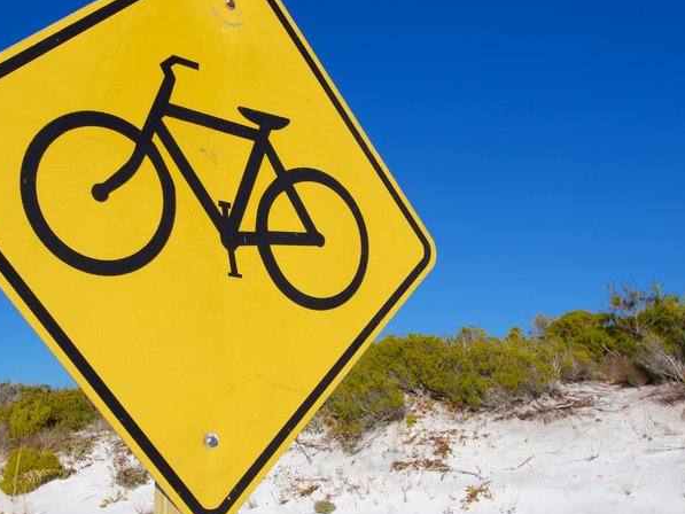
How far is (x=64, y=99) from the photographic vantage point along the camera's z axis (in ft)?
4.33

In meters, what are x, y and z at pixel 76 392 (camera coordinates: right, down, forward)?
(-6.21, 3.16, 13.69)

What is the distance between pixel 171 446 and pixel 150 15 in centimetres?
109

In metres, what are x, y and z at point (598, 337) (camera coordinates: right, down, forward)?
(4.22, 1.33, 10.42)

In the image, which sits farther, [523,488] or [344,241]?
[523,488]

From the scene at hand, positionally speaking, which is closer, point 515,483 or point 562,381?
point 515,483

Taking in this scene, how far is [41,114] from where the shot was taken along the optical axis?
4.18 ft

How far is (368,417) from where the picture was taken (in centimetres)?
934

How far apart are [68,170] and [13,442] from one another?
12888mm

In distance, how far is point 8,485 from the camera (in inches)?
380

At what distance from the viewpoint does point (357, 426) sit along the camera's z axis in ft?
30.1

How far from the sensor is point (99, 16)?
1450mm

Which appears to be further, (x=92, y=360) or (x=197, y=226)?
(x=197, y=226)

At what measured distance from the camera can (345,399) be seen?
9.50 m

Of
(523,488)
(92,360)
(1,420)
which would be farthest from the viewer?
(1,420)

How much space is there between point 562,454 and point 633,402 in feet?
4.38

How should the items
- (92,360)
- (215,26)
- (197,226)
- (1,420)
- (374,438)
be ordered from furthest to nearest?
(1,420) > (374,438) > (215,26) > (197,226) > (92,360)

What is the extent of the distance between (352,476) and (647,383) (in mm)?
4324

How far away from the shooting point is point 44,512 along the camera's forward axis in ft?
29.1

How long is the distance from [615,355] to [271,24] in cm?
916

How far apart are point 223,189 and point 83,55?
18.2 inches

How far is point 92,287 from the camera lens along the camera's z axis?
48.0 inches

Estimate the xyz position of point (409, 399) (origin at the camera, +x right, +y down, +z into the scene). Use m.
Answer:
(1.03, 2.26, 9.78)
